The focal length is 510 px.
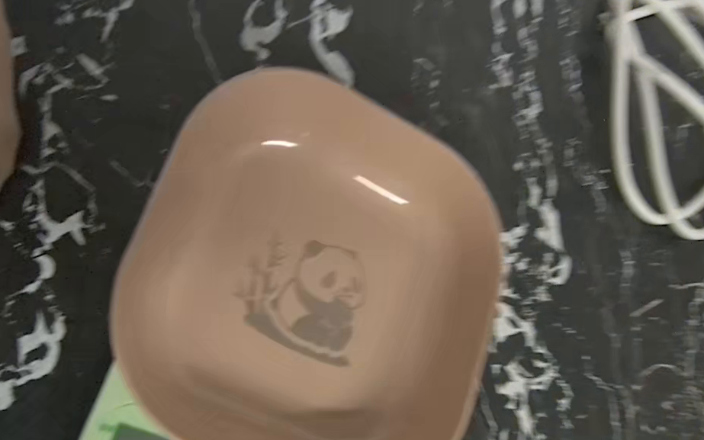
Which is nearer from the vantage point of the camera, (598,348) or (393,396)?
(393,396)

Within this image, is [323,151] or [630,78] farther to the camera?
[630,78]

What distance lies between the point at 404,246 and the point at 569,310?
0.470 ft

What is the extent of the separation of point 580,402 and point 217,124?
10.16 inches

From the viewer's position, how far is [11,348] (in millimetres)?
213

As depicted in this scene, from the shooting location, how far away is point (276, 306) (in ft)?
0.72

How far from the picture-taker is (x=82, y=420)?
0.21 m

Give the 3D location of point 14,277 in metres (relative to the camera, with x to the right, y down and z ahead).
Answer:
(-0.147, 0.024, 0.220)

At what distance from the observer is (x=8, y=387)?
0.21m

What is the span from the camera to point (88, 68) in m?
0.26

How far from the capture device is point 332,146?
0.23m

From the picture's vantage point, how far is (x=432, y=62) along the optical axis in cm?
32.8

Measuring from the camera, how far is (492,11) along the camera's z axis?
355 millimetres

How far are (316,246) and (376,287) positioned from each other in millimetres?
33

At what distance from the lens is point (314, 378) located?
0.22 metres

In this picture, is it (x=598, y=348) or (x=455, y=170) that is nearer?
(x=455, y=170)

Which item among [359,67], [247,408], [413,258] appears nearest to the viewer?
[247,408]

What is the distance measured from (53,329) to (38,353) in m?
0.01

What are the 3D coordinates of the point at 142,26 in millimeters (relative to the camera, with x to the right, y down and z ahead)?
(-106, -91, 270)

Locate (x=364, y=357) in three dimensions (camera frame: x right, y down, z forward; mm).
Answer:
(6, 58, 227)

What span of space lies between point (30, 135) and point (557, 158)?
0.30 metres

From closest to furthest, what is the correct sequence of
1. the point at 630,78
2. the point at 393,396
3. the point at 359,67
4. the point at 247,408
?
the point at 247,408 → the point at 393,396 → the point at 359,67 → the point at 630,78

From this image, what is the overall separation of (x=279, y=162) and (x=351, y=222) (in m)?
0.04
